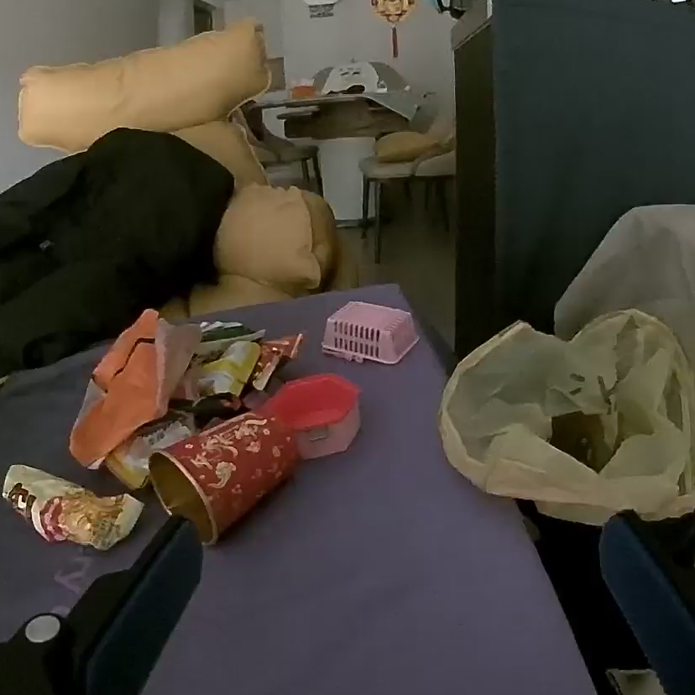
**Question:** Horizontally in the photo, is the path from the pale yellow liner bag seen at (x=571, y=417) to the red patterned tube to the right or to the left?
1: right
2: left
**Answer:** 2

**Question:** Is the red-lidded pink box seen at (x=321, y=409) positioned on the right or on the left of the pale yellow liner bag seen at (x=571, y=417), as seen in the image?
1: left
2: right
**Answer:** 1

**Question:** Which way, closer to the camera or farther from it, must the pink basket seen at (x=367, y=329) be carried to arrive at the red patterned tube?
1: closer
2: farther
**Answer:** 1

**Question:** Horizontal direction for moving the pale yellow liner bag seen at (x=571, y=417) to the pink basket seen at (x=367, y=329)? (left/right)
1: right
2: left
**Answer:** 2

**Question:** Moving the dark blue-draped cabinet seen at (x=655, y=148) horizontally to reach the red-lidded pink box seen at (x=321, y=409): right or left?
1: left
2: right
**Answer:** 1

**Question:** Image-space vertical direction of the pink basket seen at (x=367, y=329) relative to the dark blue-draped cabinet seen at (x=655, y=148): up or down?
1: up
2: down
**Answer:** 2

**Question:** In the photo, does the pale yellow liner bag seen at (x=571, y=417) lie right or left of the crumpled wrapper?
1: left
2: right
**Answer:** 2

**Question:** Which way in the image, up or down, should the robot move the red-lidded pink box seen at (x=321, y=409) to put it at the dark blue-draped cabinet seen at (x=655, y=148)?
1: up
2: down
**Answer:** 1

